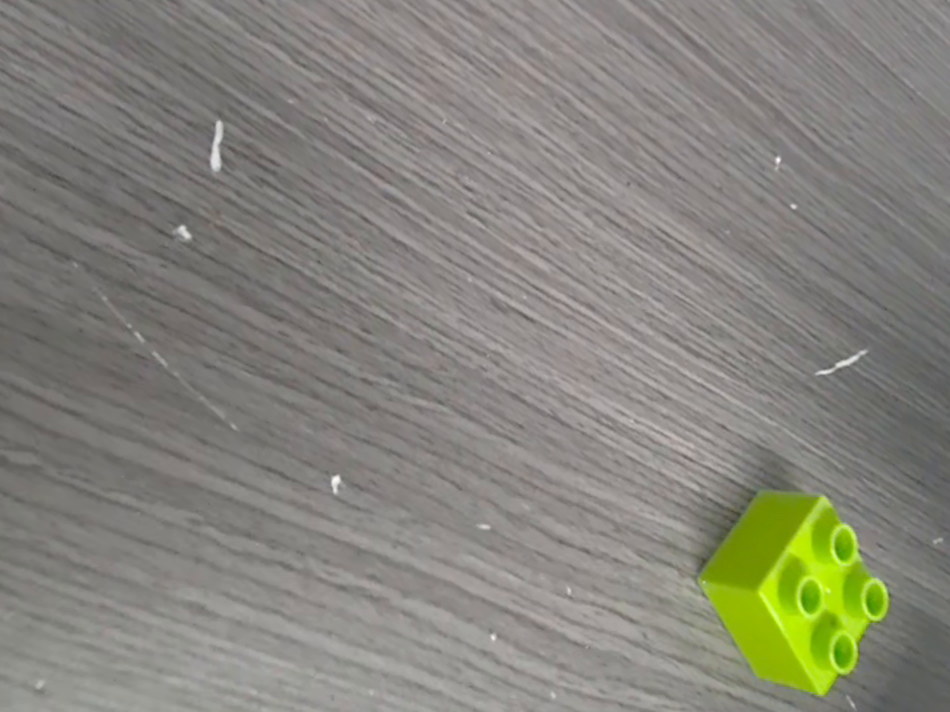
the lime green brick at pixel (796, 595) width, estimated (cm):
3.4
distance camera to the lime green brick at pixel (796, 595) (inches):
7.9
